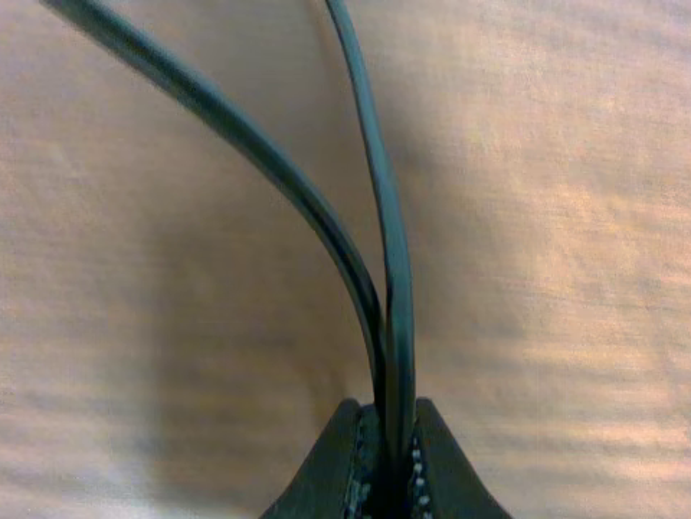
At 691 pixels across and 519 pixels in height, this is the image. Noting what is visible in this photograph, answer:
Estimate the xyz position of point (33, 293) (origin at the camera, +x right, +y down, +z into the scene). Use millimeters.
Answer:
(-82, 9, 131)

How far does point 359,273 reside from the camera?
137 millimetres

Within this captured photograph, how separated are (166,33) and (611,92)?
146 millimetres

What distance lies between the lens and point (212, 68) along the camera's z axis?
14.4 cm

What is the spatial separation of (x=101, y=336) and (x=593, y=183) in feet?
0.51

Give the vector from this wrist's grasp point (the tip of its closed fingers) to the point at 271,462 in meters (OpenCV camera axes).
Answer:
(-0.028, 0.021, 0.034)

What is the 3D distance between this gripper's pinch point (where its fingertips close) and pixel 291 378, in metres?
0.04

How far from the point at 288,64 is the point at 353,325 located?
8.2cm

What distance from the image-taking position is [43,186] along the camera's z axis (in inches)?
5.31

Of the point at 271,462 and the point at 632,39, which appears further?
the point at 632,39

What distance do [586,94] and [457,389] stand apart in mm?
109

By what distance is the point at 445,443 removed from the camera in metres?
0.07

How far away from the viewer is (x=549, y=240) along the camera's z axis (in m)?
0.14

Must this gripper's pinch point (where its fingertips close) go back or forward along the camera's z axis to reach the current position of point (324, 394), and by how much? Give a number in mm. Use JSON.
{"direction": "forward", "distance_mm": 37}

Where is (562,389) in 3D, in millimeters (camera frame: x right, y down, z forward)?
(67, 40, 138)

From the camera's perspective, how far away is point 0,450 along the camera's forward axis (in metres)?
0.12

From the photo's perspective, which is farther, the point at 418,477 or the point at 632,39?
the point at 632,39

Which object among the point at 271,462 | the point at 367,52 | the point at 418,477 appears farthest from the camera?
the point at 367,52

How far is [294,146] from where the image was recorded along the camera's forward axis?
0.467 feet

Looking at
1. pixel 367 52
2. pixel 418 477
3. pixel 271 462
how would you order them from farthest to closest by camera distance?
1. pixel 367 52
2. pixel 271 462
3. pixel 418 477

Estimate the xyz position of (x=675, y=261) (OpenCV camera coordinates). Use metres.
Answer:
(0.112, 0.001, 0.147)

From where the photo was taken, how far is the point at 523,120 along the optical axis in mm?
150

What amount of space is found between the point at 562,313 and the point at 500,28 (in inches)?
3.85

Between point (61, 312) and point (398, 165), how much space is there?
0.10m

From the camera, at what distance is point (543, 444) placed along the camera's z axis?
0.444 feet

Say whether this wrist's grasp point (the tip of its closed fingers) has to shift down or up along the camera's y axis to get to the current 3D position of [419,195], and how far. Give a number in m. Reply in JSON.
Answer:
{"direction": "up", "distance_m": 0.054}
